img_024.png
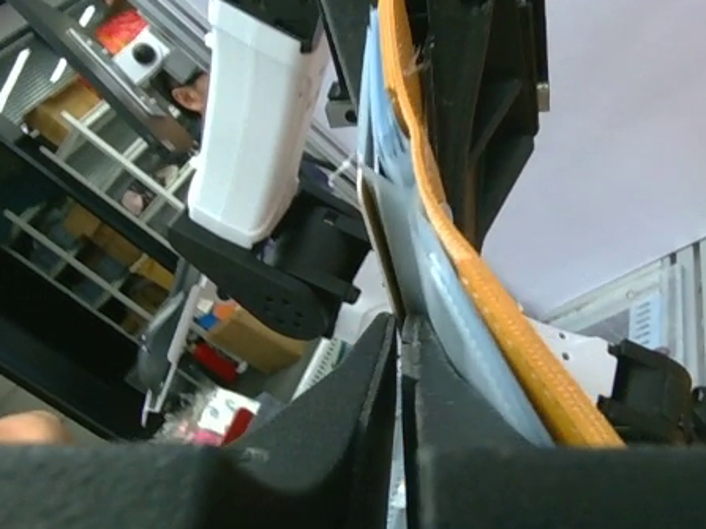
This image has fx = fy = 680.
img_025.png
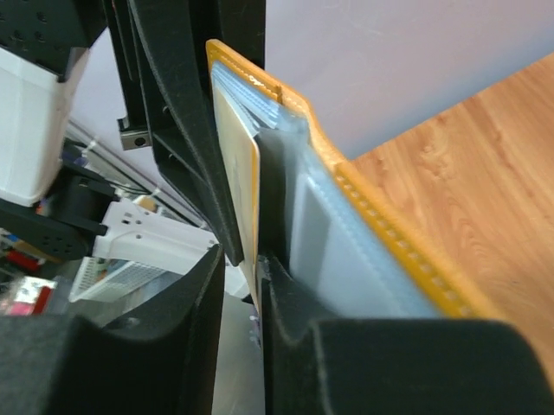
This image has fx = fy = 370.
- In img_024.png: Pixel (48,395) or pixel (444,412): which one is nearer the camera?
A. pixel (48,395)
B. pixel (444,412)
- B
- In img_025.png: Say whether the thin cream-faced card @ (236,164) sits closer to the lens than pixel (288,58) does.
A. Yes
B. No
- A
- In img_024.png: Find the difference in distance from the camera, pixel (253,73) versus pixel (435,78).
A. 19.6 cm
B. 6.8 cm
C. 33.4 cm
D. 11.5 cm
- A
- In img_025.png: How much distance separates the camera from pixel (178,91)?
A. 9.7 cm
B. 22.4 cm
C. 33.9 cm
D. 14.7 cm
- D
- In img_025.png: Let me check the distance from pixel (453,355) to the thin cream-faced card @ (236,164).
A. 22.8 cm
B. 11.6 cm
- B
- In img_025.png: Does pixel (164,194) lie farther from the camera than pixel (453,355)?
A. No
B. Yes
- B
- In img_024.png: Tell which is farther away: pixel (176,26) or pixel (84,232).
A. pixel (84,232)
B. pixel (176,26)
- A
